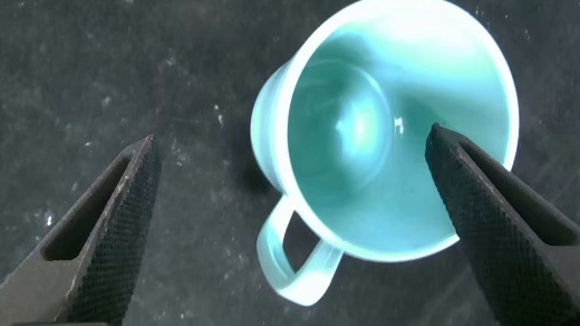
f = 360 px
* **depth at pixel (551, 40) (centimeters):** 23
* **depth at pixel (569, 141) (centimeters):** 24
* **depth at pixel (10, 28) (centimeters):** 16
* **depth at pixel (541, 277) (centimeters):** 7
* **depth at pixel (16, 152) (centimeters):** 17
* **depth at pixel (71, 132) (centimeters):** 17
